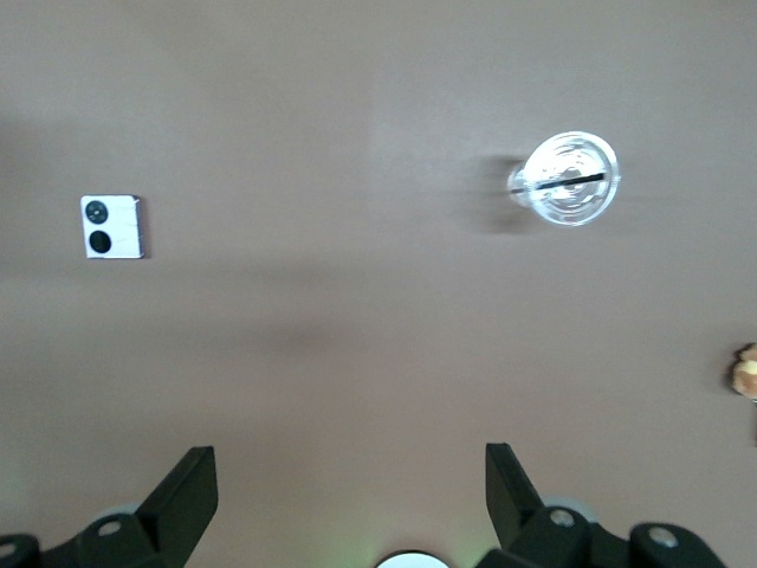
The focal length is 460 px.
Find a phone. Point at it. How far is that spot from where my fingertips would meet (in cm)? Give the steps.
Where the fingertips would meet: pixel (351, 452), depth ≈ 16.4 cm
Phone: pixel (114, 226), depth ≈ 61.5 cm
Forward = object depth − fingertip depth = 61.5 − 16.4 = 45.1 cm
Right of the fingertips ≈ -35.1 cm
Down from the fingertips ≈ -14.0 cm
Distance = √(forward² + right² + down²) = √(45.1² + (-35.1)² + (-14.0)²) = 58.8 cm
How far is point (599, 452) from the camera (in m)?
0.680
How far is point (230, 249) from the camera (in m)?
0.635
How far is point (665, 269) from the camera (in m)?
0.626
